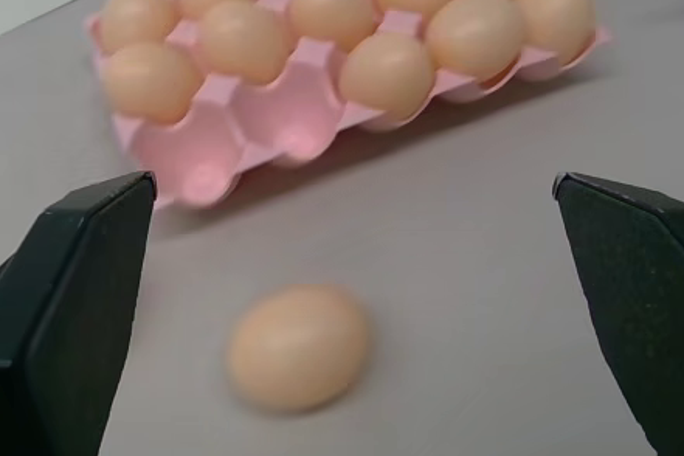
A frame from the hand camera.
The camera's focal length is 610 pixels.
Operator: Is the light orange-tan egg at x=151, y=82 closer to the image's left edge than to its right edge? Return JSON.
Robot: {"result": "yes"}
Operator: An arm moving in from the image's right side grabs the first object it reaches horizontally. Which is it, the tan egg at x=300, y=346 or the light orange-tan egg at x=151, y=82? Return JSON.
Robot: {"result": "the tan egg"}
Operator: Treating the picture as a map oriented with north at the top, which is further south: the light orange-tan egg at x=151, y=82 or the tan egg at x=300, y=346? Return JSON.
Robot: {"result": "the tan egg"}
